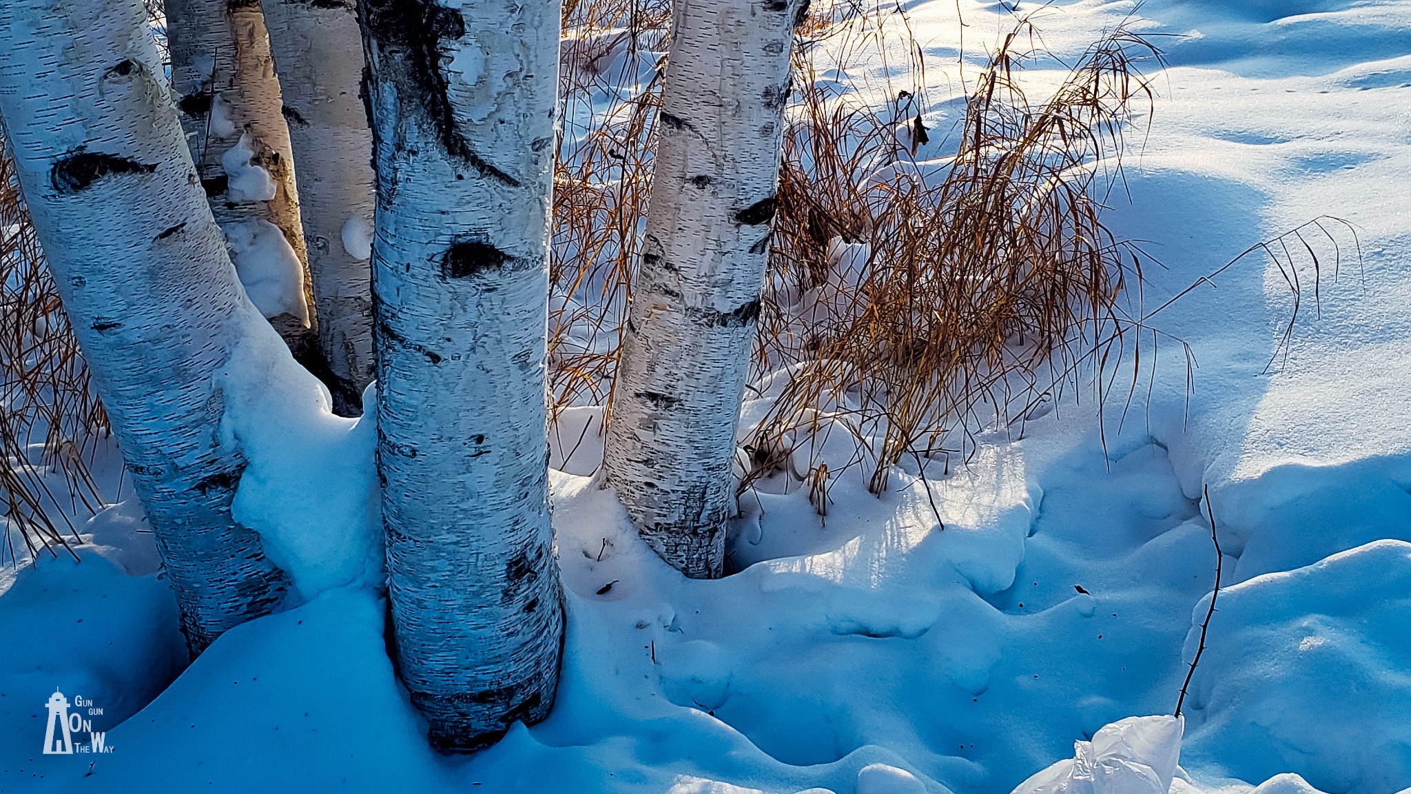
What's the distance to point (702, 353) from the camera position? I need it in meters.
around 1.7 meters
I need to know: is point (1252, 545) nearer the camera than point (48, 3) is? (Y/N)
N
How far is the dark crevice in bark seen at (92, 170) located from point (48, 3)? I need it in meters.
around 0.2 meters
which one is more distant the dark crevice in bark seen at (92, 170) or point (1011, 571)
point (1011, 571)
